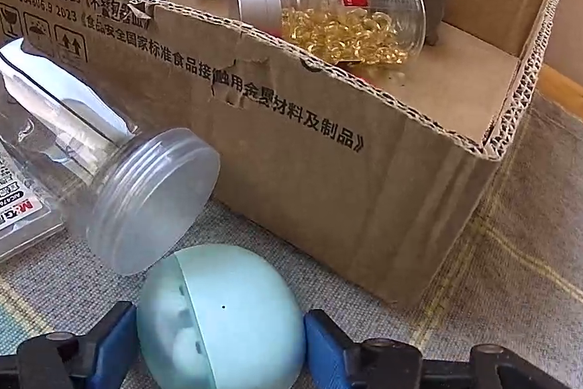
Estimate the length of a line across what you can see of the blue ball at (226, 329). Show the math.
Real size: about 4.3 cm
Edges: (139, 338), (302, 322)
Size in the image = sqrt((302 - 139)^2 + (338 - 322)^2) = 164 px
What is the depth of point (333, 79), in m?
0.128
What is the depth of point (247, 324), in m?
0.121
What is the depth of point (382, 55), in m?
0.228
